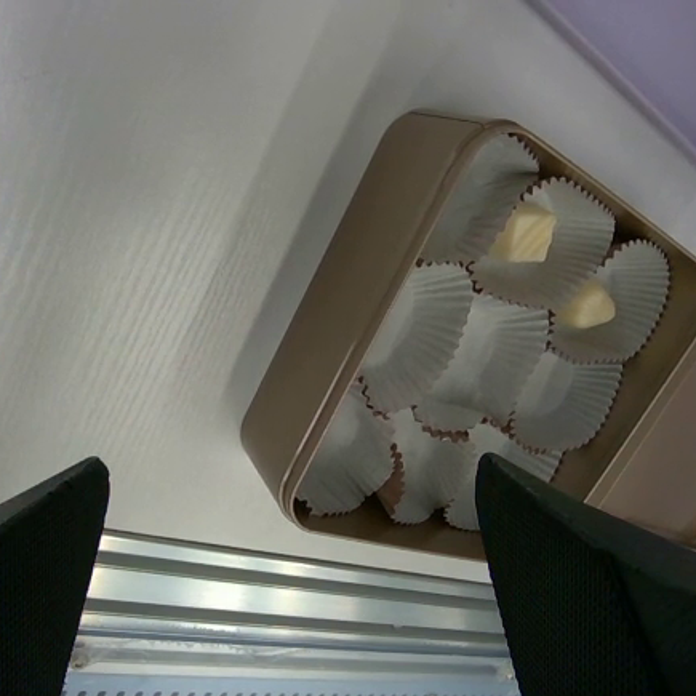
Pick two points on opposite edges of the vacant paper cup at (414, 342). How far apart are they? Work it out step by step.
Physical size: about 7.5 cm
Endpoints: (380, 412), (453, 266)
Size in the image = sqrt((453 - 380)^2 + (412 - 266)^2) = 163 px
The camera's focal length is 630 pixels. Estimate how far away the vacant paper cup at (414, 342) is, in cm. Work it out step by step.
Distance from the camera = focal length * physical size / size in the image = 630 * 7.5 / 163 = 29.0 cm
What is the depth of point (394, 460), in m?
0.310
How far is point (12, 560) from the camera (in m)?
0.100
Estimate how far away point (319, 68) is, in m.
0.245
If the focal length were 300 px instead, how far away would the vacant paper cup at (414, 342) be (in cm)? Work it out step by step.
Distance from the camera = focal length * physical size / size in the image = 300 * 7.5 / 163 = 13.8 cm
